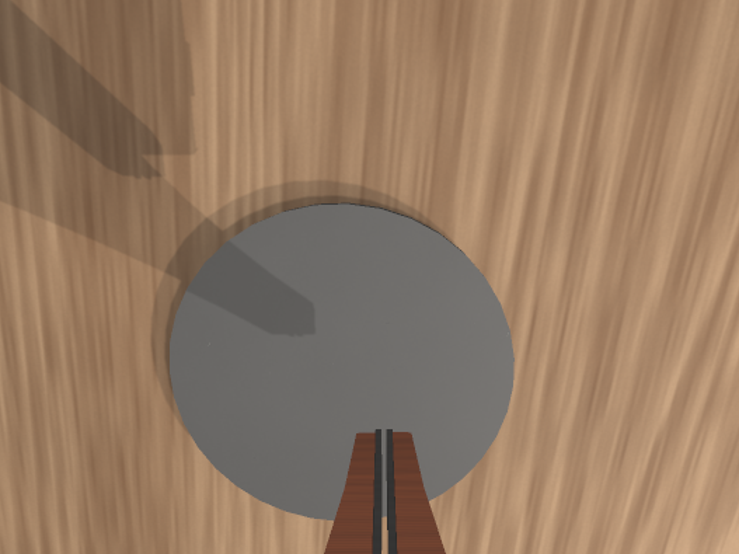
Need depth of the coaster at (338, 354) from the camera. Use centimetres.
~13.0 centimetres

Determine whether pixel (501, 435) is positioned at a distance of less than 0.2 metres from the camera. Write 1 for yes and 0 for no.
1

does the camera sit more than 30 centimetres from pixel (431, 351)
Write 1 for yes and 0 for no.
0

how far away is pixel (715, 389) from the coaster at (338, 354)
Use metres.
~0.109 metres

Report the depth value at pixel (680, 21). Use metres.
~0.111 metres

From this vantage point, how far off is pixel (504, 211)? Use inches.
~4.8 inches

